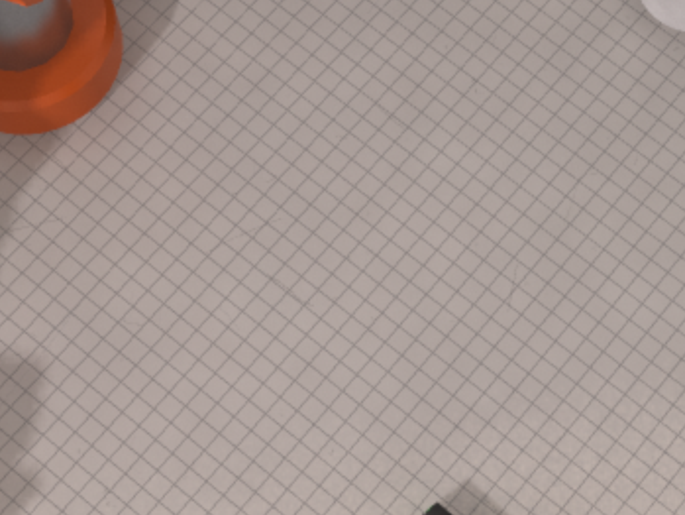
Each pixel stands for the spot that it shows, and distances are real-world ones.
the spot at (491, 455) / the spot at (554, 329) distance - 7 centimeters.
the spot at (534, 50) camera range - 92 centimeters.
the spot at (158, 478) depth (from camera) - 84 centimeters.
